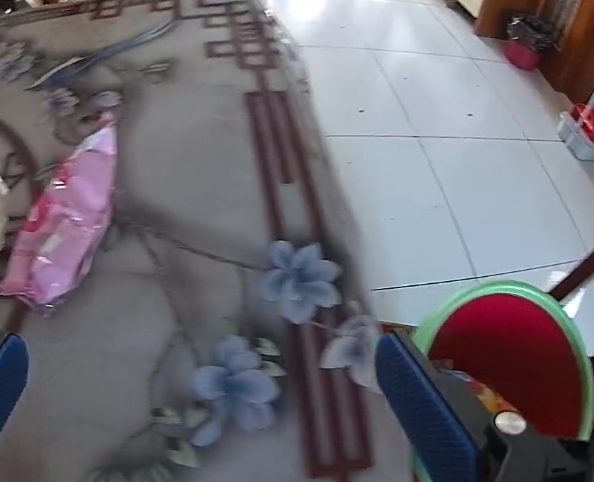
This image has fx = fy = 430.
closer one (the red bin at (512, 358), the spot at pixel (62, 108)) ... the spot at pixel (62, 108)
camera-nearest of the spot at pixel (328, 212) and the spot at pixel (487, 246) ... the spot at pixel (328, 212)
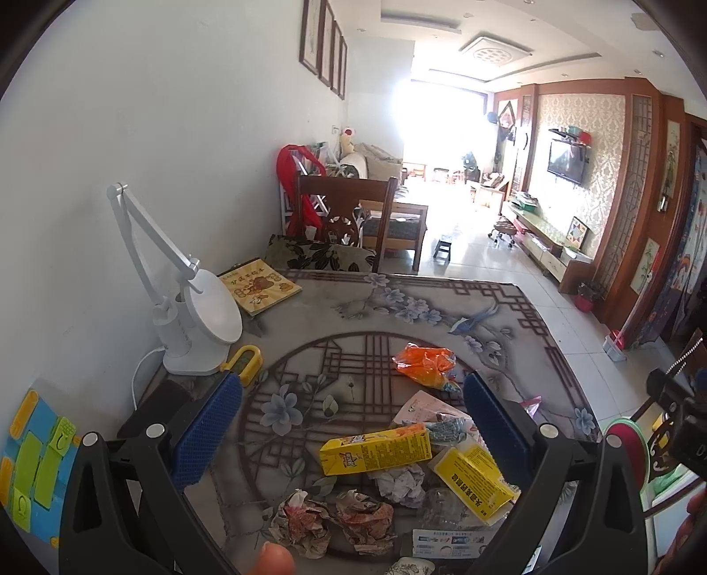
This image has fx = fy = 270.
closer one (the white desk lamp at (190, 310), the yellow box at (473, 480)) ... the yellow box
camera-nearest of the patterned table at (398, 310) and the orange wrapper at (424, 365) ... the orange wrapper
